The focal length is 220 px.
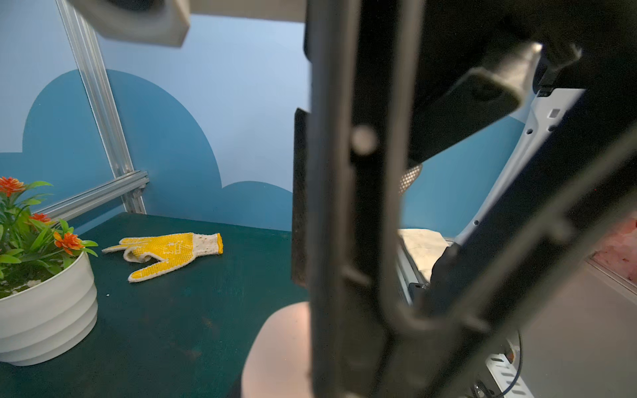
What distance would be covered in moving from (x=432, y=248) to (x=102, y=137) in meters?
0.846

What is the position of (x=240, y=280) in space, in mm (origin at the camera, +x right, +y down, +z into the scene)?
(-144, 107, 438)

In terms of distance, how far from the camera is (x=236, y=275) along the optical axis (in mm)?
446

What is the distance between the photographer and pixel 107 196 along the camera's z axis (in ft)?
1.705

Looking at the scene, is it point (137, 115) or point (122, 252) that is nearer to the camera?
point (122, 252)

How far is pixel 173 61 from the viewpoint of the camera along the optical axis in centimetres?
48.7

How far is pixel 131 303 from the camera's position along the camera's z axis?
0.371 meters

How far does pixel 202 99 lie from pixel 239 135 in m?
0.106

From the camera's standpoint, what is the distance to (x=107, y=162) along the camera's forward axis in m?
0.559

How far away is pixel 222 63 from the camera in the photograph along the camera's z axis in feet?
1.598

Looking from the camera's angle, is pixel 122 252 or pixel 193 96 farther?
pixel 193 96

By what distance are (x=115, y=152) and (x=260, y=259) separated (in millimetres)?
451

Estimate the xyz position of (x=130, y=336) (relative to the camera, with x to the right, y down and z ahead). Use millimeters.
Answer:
(-266, 155, 324)

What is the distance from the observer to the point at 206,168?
1.942 feet

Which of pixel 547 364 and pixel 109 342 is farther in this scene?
pixel 547 364

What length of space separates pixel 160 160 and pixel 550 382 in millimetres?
874

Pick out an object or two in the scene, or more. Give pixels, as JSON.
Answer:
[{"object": "case", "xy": [279, 352]}]

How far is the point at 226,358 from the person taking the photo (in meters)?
0.312
